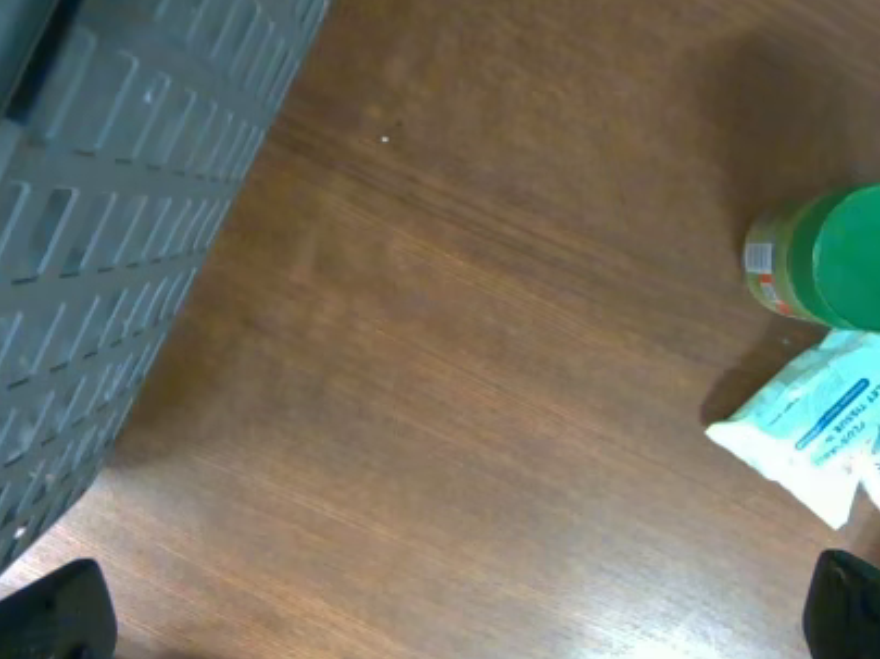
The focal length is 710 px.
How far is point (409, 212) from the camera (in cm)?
38.5
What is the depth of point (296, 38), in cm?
32.0
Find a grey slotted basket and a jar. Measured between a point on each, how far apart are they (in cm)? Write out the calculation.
Grey slotted basket: pixel (44, 231), depth ≈ 18.2 cm
Jar: pixel (857, 255), depth ≈ 30.5 cm
Gap across the image ≈ 27.9 cm
Depth gap = 30.5 - 18.2 = 12.3 cm
Total distance = sqrt(gap across the image^2 + depth gap^2) = sqrt(27.9^2 + 12.3^2) = 30.5 cm
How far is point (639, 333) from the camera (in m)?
0.393
